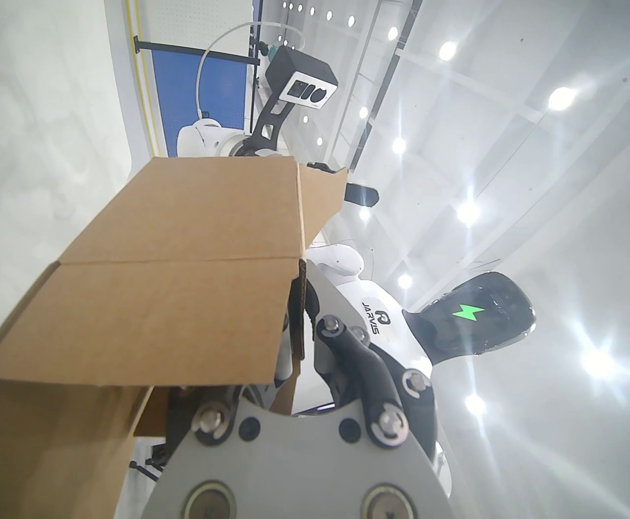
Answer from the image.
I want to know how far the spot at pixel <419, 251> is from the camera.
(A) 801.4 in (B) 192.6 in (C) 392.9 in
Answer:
(B)
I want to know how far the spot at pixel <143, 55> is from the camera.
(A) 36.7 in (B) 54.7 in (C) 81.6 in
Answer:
(C)
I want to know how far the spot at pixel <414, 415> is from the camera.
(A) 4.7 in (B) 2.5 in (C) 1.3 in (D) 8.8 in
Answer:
(B)
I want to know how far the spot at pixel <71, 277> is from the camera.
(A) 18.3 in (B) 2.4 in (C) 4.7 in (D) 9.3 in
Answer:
(B)
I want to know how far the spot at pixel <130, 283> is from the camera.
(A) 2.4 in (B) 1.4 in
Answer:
(A)
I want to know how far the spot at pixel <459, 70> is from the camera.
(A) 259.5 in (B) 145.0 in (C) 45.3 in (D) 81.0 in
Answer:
(B)
